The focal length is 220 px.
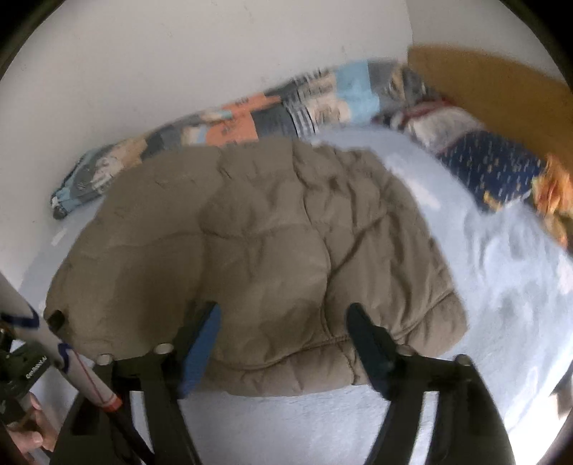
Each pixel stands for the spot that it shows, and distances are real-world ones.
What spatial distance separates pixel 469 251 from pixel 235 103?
0.861 m

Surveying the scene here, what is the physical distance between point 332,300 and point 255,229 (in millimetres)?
83

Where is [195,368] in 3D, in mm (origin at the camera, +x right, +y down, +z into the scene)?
(-32, 45, 68)

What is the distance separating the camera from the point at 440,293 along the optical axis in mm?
132

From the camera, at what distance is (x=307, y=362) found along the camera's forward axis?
0.127 meters

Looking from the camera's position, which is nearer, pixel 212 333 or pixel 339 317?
pixel 212 333

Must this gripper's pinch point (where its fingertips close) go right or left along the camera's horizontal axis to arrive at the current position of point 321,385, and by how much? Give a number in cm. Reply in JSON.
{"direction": "right", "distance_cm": 2.5}

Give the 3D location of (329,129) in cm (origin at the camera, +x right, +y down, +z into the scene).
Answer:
(15.3, -38.9, 64.4)

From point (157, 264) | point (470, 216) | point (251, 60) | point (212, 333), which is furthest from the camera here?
point (251, 60)

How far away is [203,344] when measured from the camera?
0.260 ft

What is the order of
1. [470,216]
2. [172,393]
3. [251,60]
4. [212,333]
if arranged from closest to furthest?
[172,393]
[212,333]
[470,216]
[251,60]

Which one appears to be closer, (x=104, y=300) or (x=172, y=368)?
(x=172, y=368)

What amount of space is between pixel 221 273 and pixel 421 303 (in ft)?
0.483

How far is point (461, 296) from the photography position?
0.191 meters

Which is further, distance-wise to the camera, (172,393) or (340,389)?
(340,389)

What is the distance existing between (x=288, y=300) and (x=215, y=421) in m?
0.141

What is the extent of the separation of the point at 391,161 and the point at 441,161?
0.168 m

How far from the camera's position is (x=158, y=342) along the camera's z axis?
13.5cm

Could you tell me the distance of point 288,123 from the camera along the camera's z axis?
1.980ft

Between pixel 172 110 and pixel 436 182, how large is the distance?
1237mm

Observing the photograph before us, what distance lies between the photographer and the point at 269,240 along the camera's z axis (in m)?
0.171

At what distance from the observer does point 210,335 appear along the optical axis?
8.7 centimetres

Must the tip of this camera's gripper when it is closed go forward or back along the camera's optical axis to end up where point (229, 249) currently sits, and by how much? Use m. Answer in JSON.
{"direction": "forward", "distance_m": 0.039}

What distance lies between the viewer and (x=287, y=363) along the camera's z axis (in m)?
0.128

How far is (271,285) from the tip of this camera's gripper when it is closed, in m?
0.026

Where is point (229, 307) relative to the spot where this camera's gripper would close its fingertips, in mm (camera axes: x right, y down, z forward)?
(-38, 5, 14)

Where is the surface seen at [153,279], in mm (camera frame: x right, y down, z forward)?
(-107, 27, 158)
